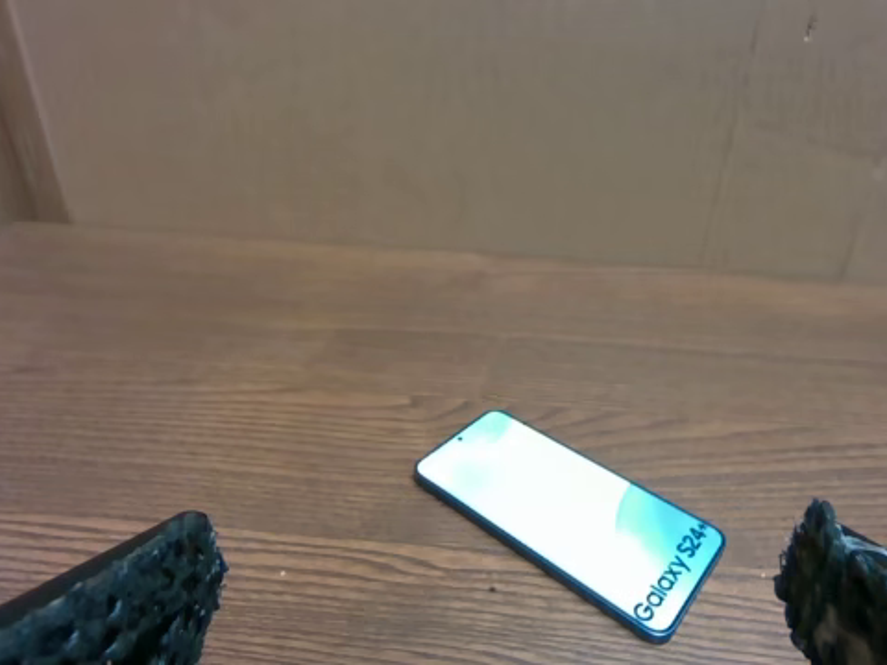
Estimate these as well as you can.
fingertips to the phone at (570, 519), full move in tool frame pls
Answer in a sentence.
Measured from the fingertips in the gripper's own frame, the phone at (570, 519) lies 2.9 centimetres to the right, 14.6 centimetres down and 16.0 centimetres forward.
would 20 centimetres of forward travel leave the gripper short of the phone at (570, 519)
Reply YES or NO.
NO.
